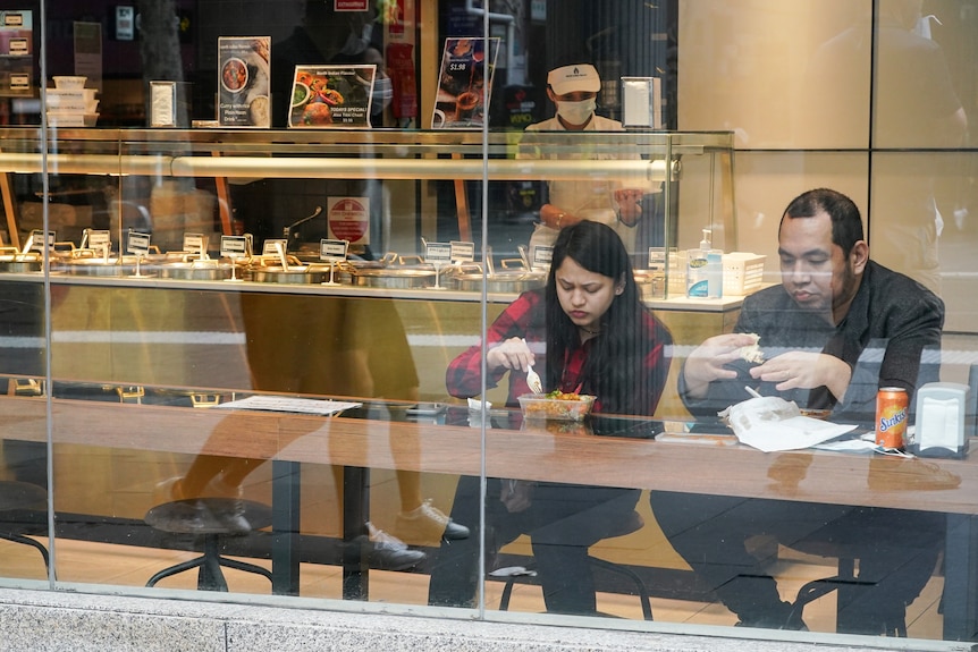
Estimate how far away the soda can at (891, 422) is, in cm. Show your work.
Edges: (892, 387), (889, 450)
True span ≈ 15.7 cm
Span in the image = √((892 - 889)² + (450 - 387)²) = 63 px
Focal length ≈ 2370 px
Depth = focal length × true span / span in the image = 2370 × 15.7 / 63 = 590.6 cm
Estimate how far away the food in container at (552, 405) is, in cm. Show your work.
Edges: (519, 405), (592, 408)
True span ≈ 19.8 cm
Span in the image = √((592 - 519)² + (408 - 405)²) = 73 px
Depth = focal length × true span / span in the image = 2370 × 19.8 / 73 = 642.8 cm
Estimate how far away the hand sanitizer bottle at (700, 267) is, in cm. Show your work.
Edges: (704, 228), (701, 298)
True span ≈ 22.8 cm
Span in the image = √((704 - 701)² + (298 - 228)²) = 70 px
Depth = focal length × true span / span in the image = 2370 × 22.8 / 70 = 771.9 cm
